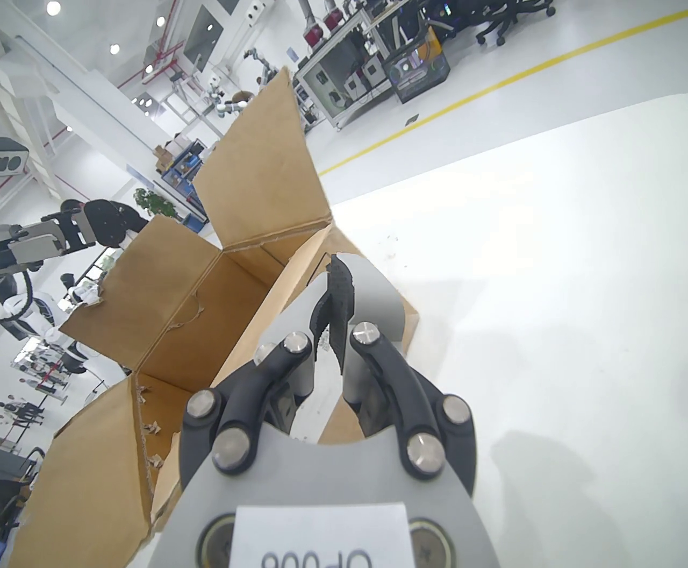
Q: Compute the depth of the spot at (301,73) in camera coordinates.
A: Approximately 3.20 m.
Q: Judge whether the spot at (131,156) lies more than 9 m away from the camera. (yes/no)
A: no
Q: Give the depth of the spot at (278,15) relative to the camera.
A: It's about 4.22 m away.
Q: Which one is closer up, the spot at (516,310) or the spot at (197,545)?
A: The spot at (197,545), by the look of it.
